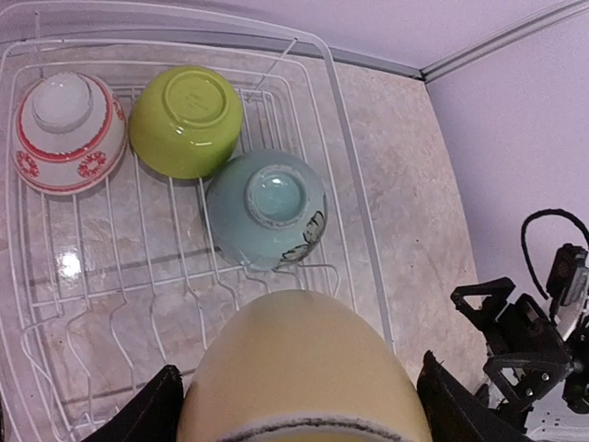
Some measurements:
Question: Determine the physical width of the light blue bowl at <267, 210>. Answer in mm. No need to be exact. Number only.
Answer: 107

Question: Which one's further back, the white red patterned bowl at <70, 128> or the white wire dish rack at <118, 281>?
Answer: white wire dish rack

